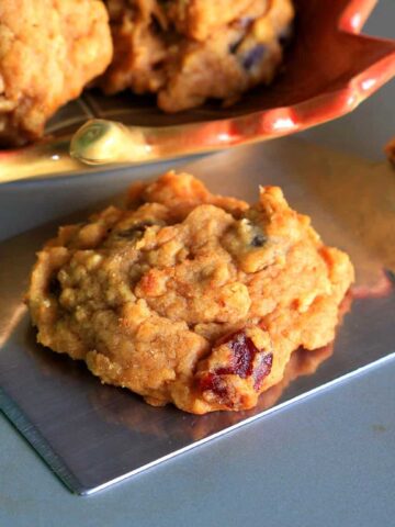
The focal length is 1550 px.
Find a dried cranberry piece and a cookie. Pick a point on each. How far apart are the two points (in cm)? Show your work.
Dried cranberry piece: at (238, 367), depth ≈ 29.1 cm
Cookie: at (190, 293), depth ≈ 30.1 cm
Offset in the image plane ≈ 1.6 cm
Depth offset = 30.1 − 29.1 = 1.0 cm
Straight-line distance = √(offset in the image plane² + depth offset²) = √(1.6² + 1.0²) = 1.9 cm
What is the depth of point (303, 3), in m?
0.377
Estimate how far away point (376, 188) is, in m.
0.364
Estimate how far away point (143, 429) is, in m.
0.295
